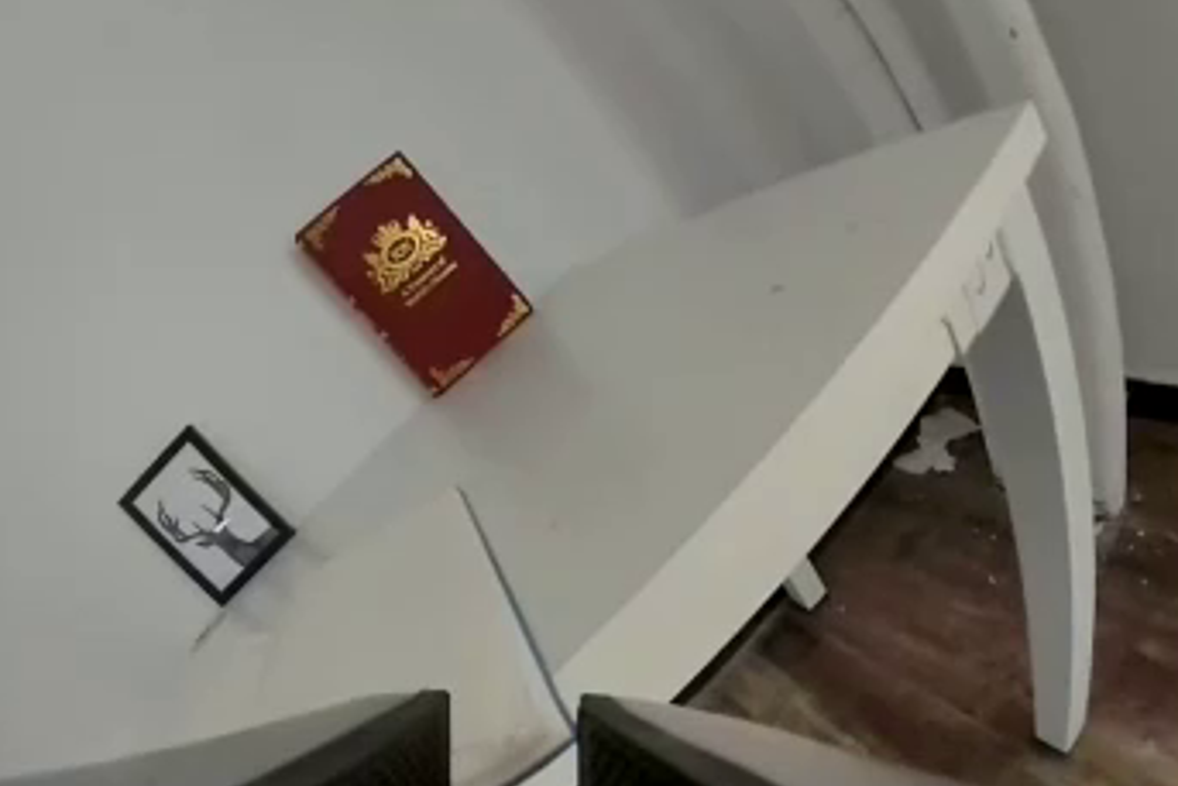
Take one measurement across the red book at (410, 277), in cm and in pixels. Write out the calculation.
Physical span ≈ 16.5 cm
Edges: (365, 316), (464, 232)
Apparent span = √((464 - 365)² + (316 - 232)²) = 130 px
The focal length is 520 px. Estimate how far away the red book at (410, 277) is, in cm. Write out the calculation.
Depth = focal length × physical span / apparent span = 520 × 16.5 / 130 = 66.0 cm
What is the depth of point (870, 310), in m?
0.155
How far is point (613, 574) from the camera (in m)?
0.152
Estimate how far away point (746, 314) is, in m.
0.225
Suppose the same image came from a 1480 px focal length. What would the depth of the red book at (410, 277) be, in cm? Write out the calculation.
Depth = focal length × physical span / apparent span = 1480 × 16.5 / 130 = 187.8 cm
